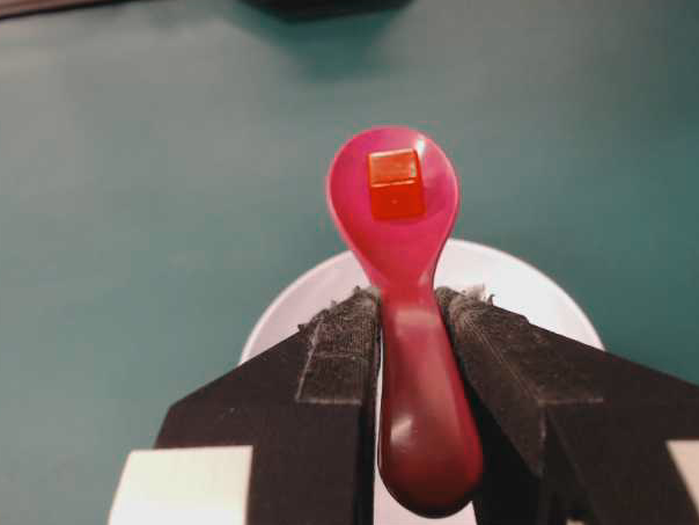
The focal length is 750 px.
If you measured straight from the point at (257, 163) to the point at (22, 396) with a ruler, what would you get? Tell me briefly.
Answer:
Roughly 206 mm.
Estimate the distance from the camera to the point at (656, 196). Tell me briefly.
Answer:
About 456 mm.
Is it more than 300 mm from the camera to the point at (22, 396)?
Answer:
yes
